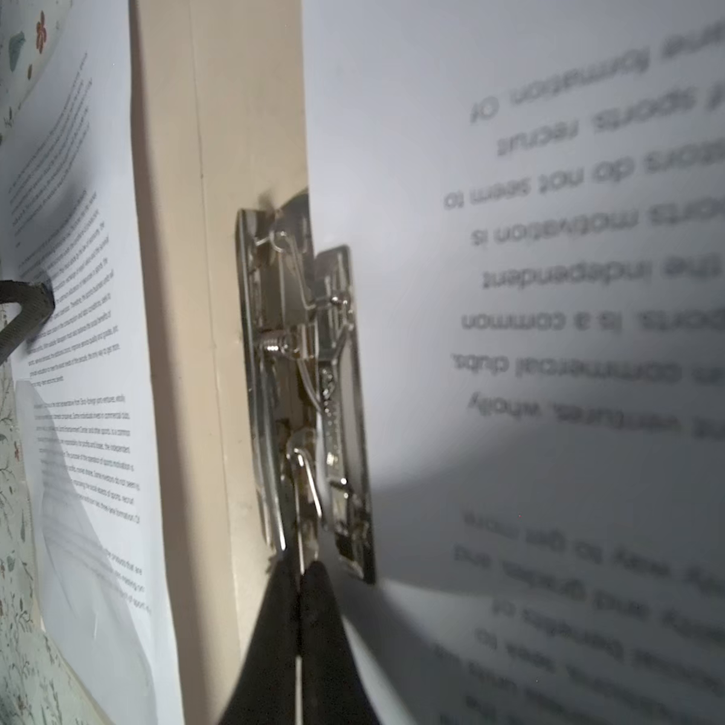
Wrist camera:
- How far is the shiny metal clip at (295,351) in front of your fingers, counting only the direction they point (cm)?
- Roughly 2.6 cm ahead of the tips.
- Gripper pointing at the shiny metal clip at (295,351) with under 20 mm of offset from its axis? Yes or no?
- no
